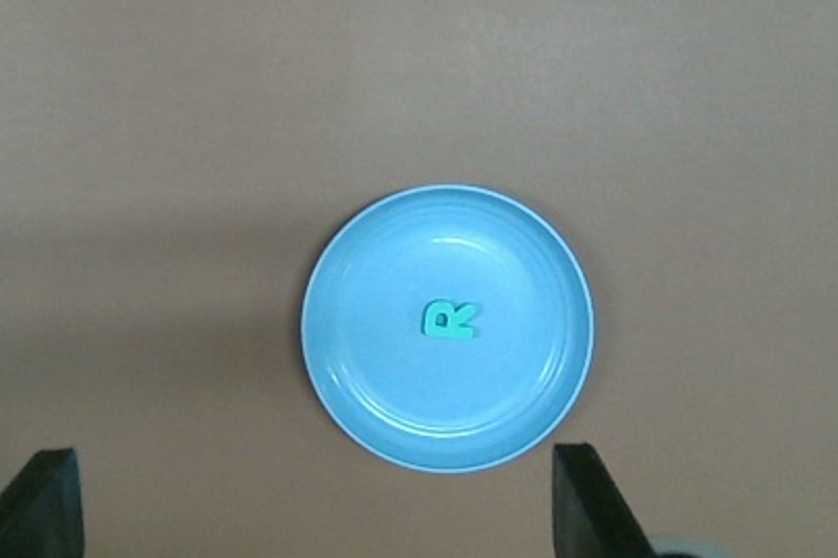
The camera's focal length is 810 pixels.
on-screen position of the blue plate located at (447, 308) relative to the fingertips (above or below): above
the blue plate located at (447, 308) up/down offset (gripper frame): down by 3.3 inches
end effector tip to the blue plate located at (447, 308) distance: 15.7 inches
